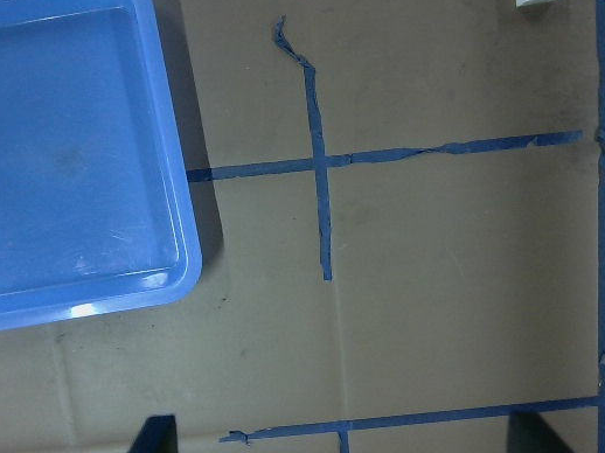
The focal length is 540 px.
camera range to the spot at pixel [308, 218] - 460 mm.
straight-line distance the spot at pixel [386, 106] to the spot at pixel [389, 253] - 124 mm.
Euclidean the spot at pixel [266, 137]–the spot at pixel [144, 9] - 132 mm.
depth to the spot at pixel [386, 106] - 446 mm.
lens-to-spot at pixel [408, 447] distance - 498 mm.
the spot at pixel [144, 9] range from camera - 403 mm.
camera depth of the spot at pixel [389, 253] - 466 mm.
